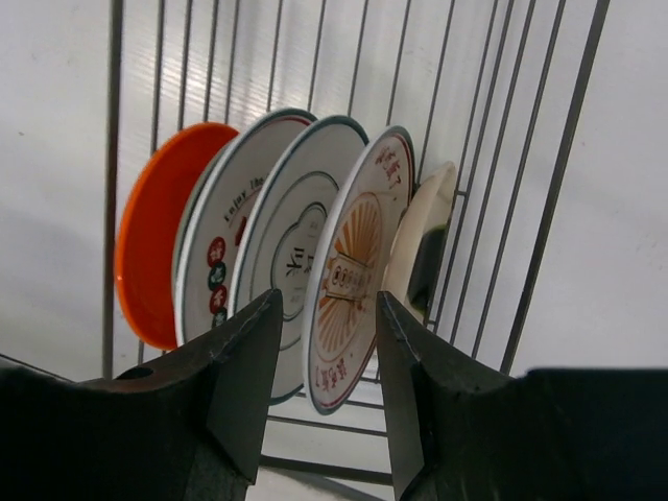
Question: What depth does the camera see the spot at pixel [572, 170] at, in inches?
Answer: 13.0 in.

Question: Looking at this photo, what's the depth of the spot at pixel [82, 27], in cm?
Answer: 31.2 cm.

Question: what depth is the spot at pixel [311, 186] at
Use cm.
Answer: 22.5 cm.

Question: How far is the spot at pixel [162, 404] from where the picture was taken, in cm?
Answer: 5.4 cm.

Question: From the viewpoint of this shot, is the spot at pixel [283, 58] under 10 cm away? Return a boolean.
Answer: False

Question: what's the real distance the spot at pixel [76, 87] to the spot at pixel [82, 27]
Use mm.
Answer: 45 mm.

